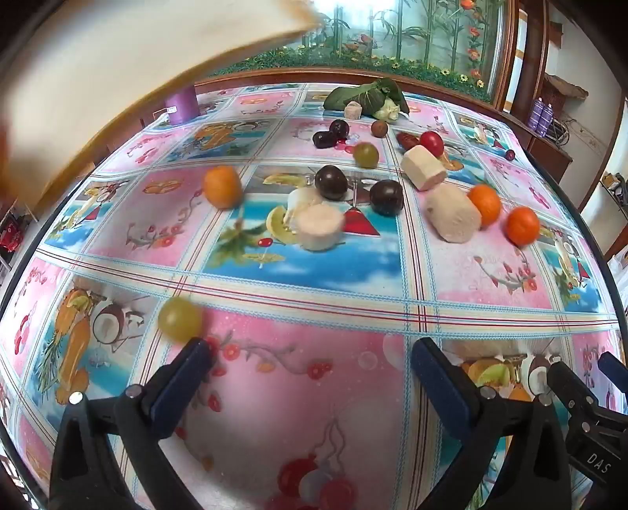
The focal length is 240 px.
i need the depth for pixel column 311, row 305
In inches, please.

Looks like 5.0 inches.

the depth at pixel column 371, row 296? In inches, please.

The camera is 5.2 inches from pixel column 371, row 296.

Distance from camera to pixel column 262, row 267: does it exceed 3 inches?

yes

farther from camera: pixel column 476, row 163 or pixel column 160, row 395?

Pixel column 476, row 163 is more distant.

